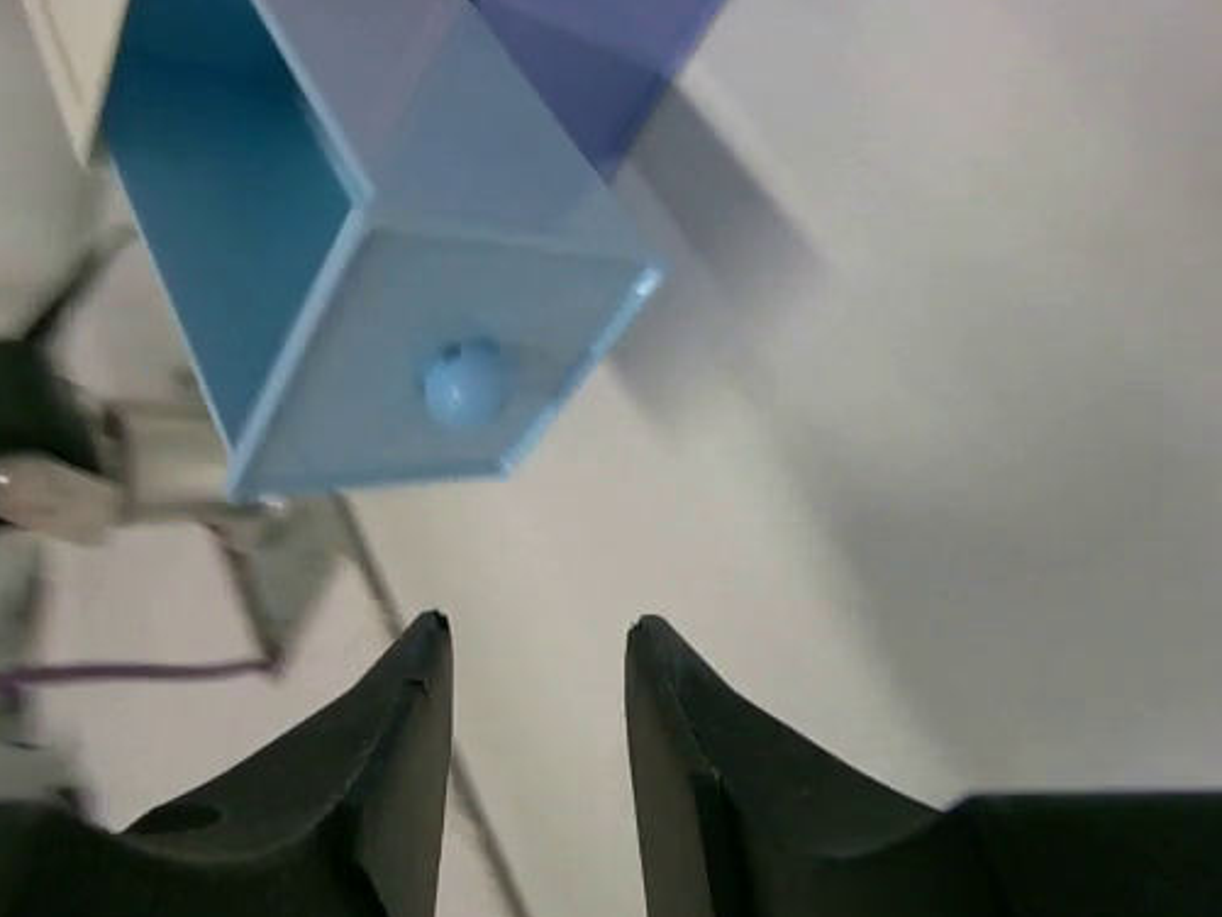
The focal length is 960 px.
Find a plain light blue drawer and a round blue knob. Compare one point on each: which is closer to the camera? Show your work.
Plain light blue drawer: at (396, 257), depth ~ 16.3 cm
Round blue knob: at (467, 379), depth ~ 19.1 cm
Comparison: 16.3 < 19.1
Answer: plain light blue drawer
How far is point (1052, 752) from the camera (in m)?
0.221
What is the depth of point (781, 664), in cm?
27.8
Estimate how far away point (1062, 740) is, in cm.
22.0
